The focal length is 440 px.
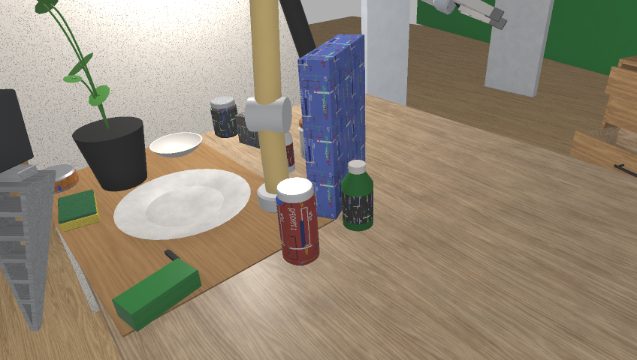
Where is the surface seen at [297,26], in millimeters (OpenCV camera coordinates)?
(-50, -359, 1022)

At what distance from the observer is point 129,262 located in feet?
2.433

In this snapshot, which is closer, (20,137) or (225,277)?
(20,137)

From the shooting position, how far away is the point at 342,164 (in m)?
0.807

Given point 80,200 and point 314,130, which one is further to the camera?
point 80,200

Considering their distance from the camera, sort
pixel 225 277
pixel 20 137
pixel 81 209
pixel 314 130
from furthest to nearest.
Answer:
pixel 81 209, pixel 314 130, pixel 225 277, pixel 20 137

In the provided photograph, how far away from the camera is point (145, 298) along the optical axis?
2.019ft

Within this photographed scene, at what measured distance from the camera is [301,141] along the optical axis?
1028mm

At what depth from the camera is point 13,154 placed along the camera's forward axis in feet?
0.837

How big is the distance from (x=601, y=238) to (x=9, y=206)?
81.2 centimetres

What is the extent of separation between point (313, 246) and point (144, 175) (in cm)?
50.0

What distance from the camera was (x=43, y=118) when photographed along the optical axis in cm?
122.4

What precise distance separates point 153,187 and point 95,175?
130mm

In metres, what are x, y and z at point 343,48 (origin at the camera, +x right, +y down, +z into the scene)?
(0.043, -0.223, 0.741)

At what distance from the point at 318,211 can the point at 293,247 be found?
5.78 inches

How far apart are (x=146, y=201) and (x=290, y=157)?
1.038 feet

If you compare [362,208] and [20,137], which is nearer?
[20,137]

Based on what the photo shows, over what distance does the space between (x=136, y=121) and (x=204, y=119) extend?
1.822 ft

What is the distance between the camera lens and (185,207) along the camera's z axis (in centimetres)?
88.0

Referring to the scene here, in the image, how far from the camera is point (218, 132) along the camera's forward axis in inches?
46.83

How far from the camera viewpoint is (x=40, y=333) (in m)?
1.462

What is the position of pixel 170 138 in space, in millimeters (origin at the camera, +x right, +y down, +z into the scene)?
(-391, -111, 1161)

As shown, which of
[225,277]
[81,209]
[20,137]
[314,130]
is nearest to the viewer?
[20,137]
